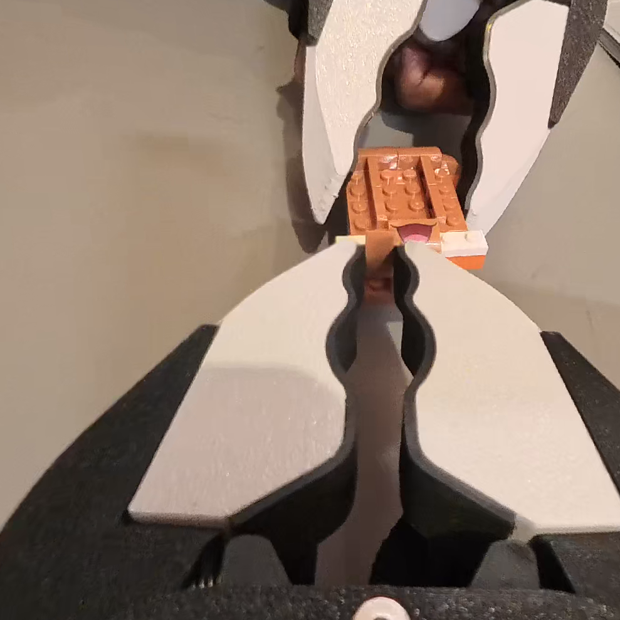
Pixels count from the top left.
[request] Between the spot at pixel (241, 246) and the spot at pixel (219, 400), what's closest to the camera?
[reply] spot at pixel (219, 400)
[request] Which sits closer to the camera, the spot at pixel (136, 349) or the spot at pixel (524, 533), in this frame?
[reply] spot at pixel (524, 533)
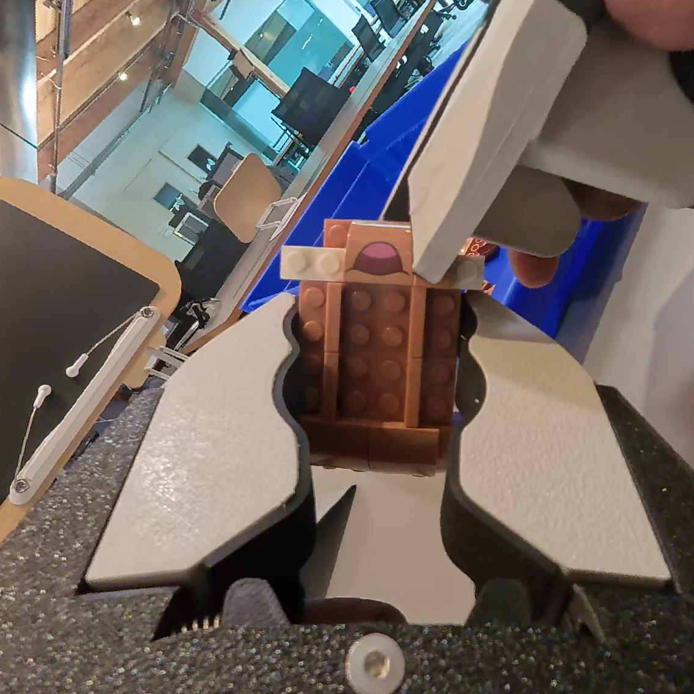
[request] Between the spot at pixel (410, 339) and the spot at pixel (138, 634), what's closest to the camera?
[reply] spot at pixel (138, 634)
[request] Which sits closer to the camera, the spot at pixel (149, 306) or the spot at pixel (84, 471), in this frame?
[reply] spot at pixel (84, 471)
